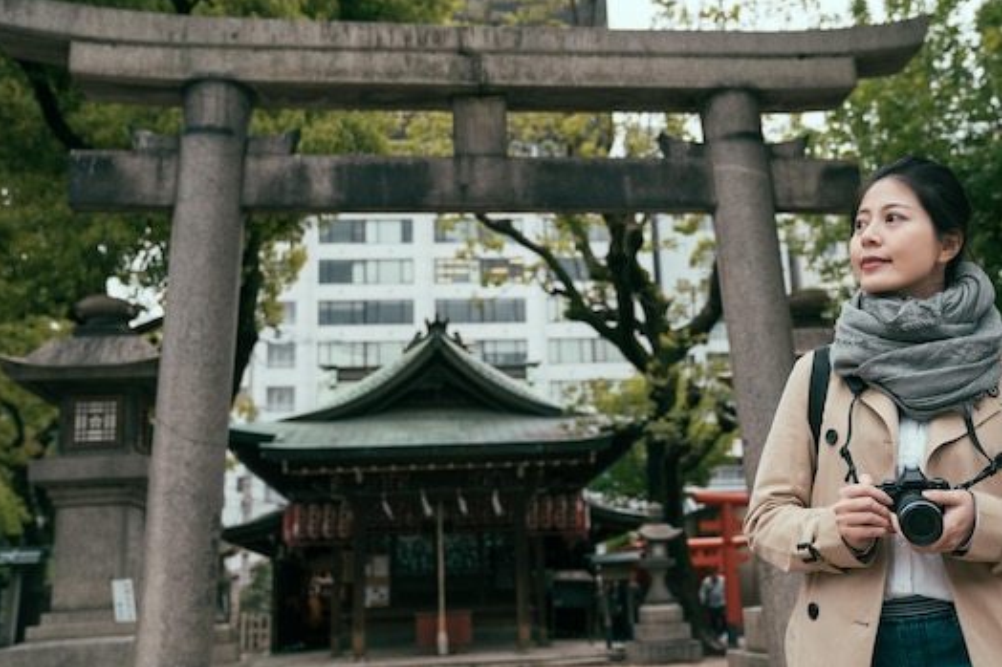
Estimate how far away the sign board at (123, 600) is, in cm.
807.0
